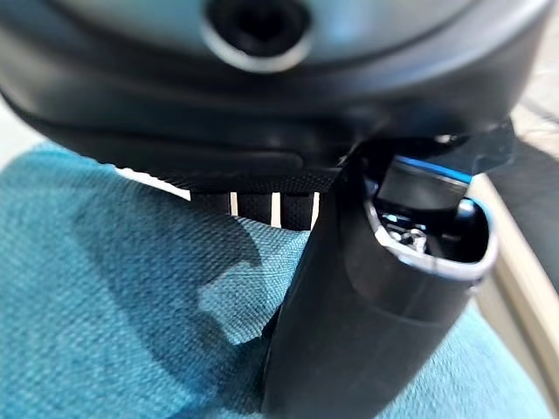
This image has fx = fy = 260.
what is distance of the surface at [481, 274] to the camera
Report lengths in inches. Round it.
~2in

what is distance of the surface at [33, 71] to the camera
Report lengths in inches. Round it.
~2in

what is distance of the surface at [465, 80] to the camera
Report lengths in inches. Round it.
~2in

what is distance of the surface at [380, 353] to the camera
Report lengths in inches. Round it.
~3in

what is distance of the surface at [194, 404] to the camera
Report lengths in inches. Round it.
~3in

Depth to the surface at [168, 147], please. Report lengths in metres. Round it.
~0.06m

